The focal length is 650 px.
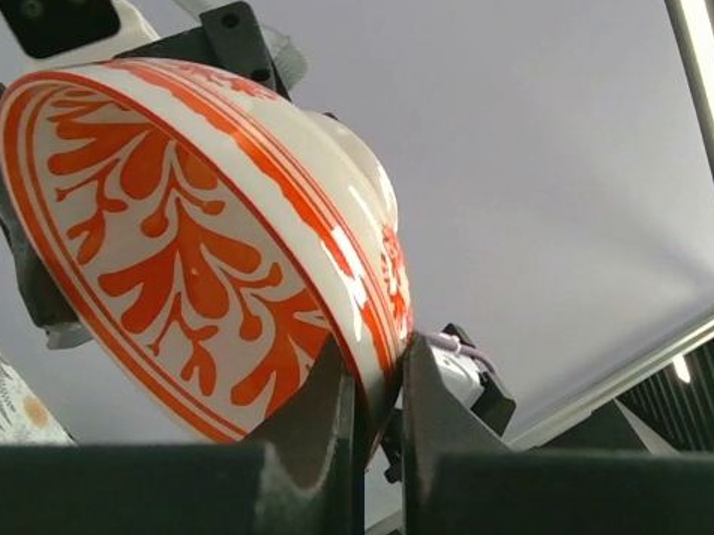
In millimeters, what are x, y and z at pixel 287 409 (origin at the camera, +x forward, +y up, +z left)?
(96, -21, 10)

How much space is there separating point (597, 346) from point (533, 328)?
0.407 ft

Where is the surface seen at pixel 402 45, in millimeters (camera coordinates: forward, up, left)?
(803, 279, -58)

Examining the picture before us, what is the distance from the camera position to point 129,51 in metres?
0.260

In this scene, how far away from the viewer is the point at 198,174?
17.4 centimetres

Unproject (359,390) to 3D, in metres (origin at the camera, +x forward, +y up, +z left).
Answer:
(0.104, -0.020, -0.001)

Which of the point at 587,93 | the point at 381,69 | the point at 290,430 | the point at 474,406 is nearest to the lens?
the point at 290,430

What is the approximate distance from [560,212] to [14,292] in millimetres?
726

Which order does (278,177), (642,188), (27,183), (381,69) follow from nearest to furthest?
1. (278,177)
2. (27,183)
3. (381,69)
4. (642,188)

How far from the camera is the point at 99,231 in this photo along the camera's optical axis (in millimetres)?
176

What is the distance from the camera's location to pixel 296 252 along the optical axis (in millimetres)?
114

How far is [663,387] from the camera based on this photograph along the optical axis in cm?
388.1

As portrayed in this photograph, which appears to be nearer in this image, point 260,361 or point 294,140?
point 294,140

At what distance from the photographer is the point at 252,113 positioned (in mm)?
132

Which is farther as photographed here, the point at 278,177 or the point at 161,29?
the point at 161,29

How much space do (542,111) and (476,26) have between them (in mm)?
149

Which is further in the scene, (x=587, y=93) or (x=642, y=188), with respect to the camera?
(x=642, y=188)

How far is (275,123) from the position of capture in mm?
133

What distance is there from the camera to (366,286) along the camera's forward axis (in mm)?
125

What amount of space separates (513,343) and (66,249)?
0.853 m

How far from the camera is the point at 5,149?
0.506 feet

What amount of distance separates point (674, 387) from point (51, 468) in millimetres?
4348

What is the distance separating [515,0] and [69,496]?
2.910 feet
